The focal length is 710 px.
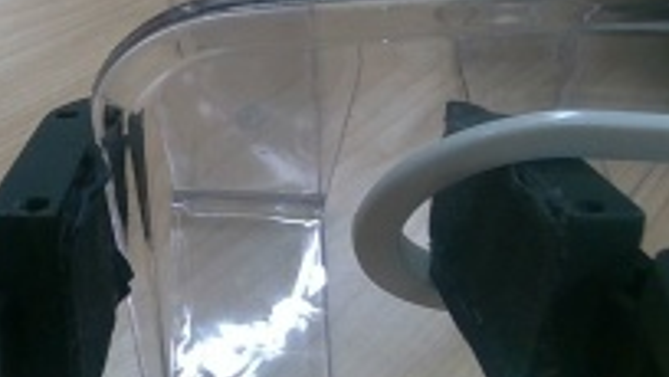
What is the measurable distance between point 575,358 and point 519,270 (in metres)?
0.012

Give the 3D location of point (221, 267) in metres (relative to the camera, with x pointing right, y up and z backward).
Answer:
(-0.034, -0.023, -0.212)

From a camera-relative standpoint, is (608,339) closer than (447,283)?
Yes

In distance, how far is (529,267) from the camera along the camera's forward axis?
3.50 inches

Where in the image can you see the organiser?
(280, 67)

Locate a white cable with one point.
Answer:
(660,139)

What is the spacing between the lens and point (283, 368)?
19.8 cm

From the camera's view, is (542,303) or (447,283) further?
(447,283)

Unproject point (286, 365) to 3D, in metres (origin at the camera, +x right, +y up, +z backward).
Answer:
(-0.014, -0.049, -0.199)

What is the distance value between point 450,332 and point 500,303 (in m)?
0.119

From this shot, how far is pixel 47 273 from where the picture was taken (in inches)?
3.01

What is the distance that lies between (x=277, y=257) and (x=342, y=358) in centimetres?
3.6

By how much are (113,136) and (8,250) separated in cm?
2.4

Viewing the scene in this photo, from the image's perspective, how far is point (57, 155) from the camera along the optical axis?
8.6 cm

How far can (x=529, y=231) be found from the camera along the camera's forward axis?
89 millimetres

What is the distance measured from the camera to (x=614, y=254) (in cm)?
8.3

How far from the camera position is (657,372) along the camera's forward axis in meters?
0.078

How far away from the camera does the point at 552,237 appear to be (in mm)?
84
